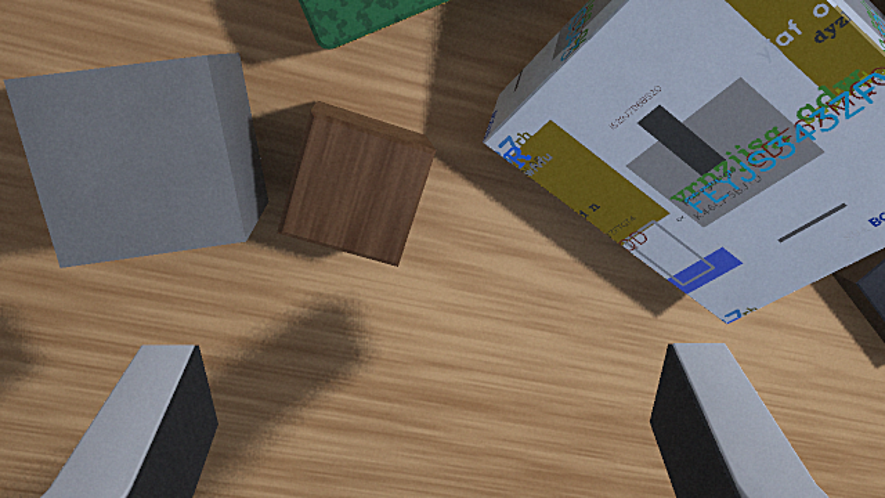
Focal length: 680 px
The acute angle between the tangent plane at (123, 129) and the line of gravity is 90°.
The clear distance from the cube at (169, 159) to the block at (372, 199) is 0.5 centimetres.
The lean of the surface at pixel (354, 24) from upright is 90°.
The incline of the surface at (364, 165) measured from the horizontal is 0°.
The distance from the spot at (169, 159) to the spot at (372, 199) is 4.5 centimetres.
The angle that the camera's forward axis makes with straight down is 18°.
